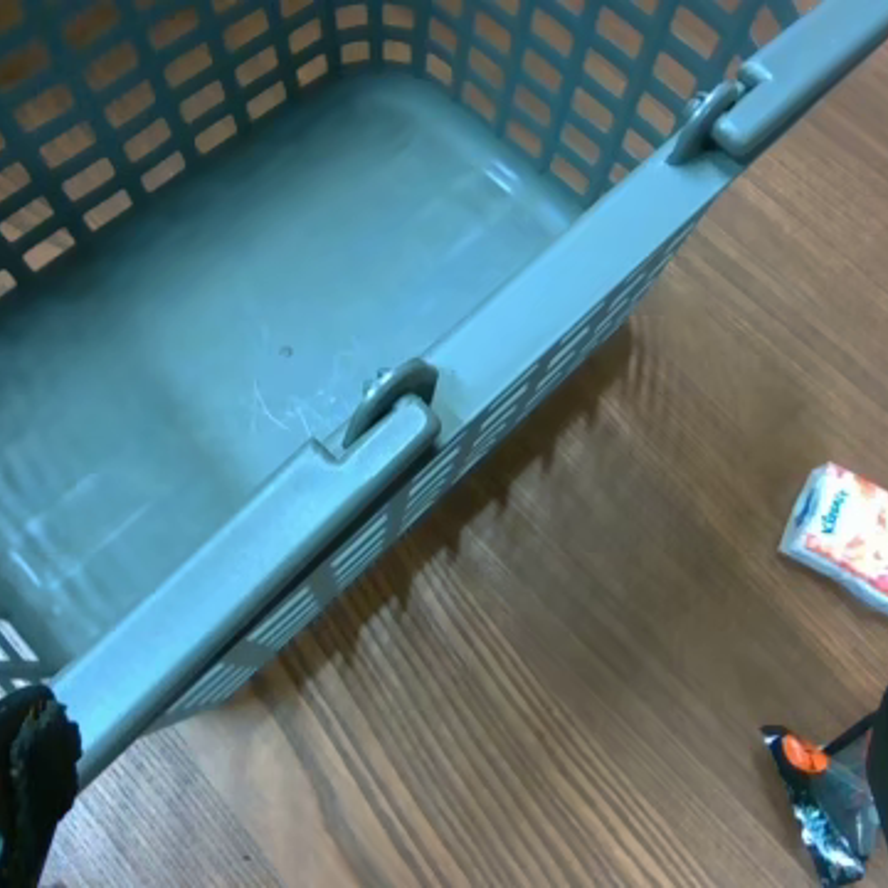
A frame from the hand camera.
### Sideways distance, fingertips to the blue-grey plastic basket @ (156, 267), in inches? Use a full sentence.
Measured sideways from the fingers, the position of the blue-grey plastic basket @ (156, 267) is 6.7 inches to the left.

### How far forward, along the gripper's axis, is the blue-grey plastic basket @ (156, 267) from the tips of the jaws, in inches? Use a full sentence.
The remaining forward travel before the fingers are even with the blue-grey plastic basket @ (156, 267) is 14.1 inches.

